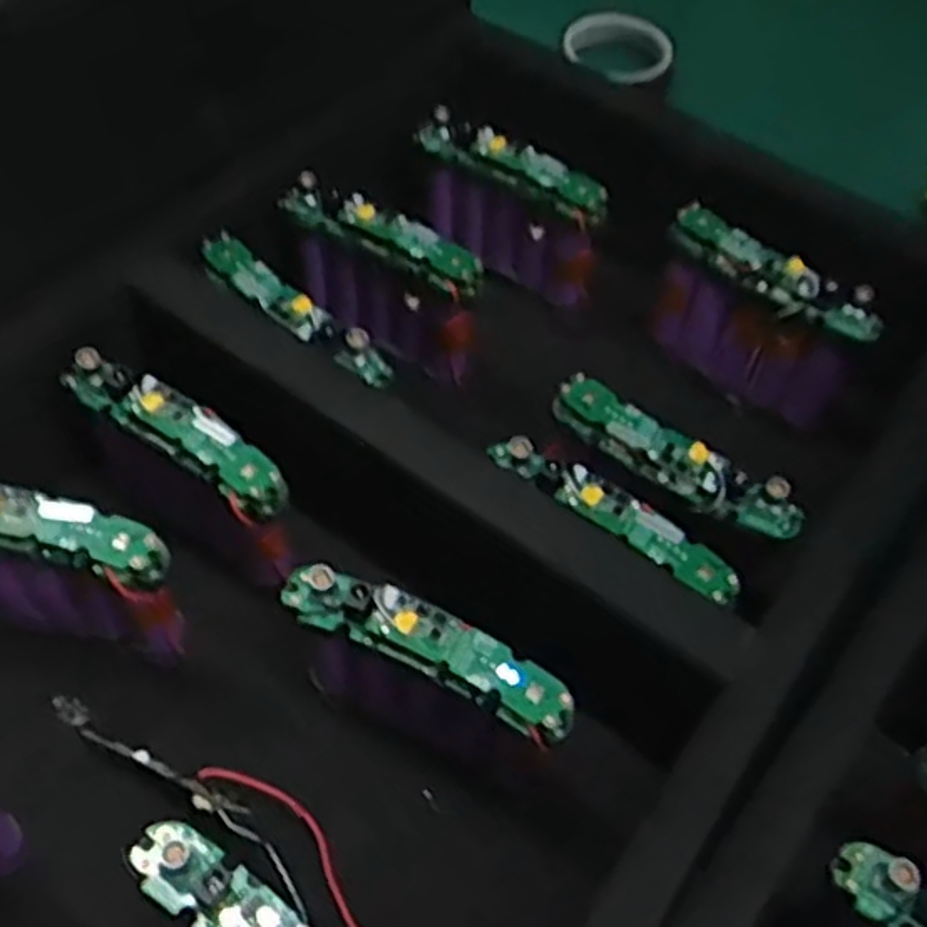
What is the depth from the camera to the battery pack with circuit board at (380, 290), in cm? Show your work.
Edges: (279, 207), (471, 309)
Physical size across the line of sight ≈ 11.7 cm
Apparent size = √((471 − 279)² + (309 − 207)²) = 217 px
Focal length ≈ 980 px
Distance = focal length × physical size / apparent size = 980 × 11.7 / 217 = 52.8 cm
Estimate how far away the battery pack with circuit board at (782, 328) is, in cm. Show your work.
Edges: (668, 229), (882, 333)
Physical size across the line of sight ≈ 12.7 cm
Apparent size = √((882 − 668)² + (333 − 229)²) = 238 px
Distance = focal length × physical size / apparent size = 980 × 12.7 / 238 = 52.3 cm
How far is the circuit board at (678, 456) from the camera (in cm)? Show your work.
Edges: (553, 398), (802, 528)
Physical size across the line of sight ≈ 12.3 cm
Apparent size = √((802 − 553)² + (528 − 398)²) = 281 px
Distance = focal length × physical size / apparent size = 980 × 12.3 / 281 = 42.9 cm
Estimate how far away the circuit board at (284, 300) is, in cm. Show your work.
Edges: (203, 241), (392, 379)
Physical size across the line of sight ≈ 11.1 cm
Apparent size = √((392 − 203)² + (379 − 241)²) = 234 px
Distance = focal length × physical size / apparent size = 980 × 11.1 / 234 = 46.5 cm
